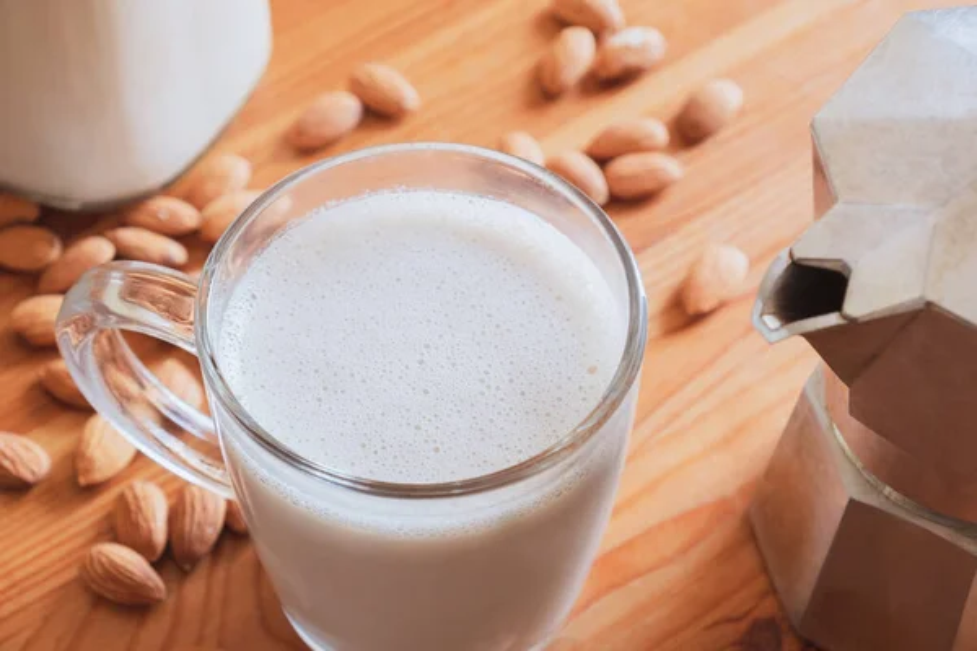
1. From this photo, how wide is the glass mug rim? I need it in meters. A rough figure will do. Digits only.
0.08
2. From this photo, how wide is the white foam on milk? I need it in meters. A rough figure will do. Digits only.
0.08
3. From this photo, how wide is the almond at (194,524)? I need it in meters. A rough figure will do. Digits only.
0.01
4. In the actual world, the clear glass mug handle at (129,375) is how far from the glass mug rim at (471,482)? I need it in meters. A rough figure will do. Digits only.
0.11
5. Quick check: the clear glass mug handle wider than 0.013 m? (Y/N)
Y.
